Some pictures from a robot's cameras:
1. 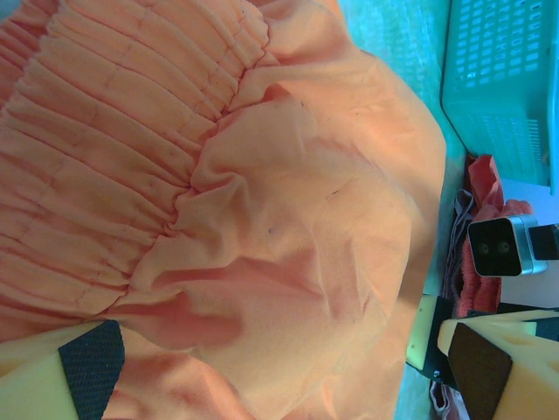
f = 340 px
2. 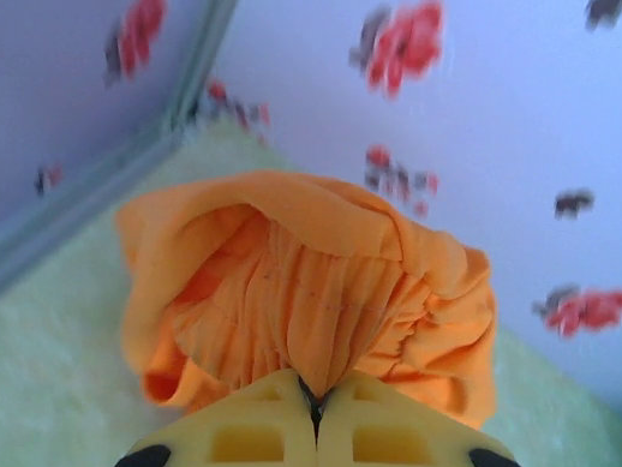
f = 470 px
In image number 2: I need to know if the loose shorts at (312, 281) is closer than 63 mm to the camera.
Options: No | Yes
No

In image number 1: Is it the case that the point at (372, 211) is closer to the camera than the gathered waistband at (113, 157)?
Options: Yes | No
No

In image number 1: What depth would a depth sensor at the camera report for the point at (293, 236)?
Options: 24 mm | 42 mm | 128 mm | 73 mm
128 mm

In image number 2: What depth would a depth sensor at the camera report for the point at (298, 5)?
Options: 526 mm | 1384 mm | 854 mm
526 mm

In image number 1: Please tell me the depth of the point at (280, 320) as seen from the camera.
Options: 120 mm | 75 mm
120 mm

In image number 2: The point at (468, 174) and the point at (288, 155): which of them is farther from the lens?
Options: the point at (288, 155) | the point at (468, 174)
the point at (288, 155)

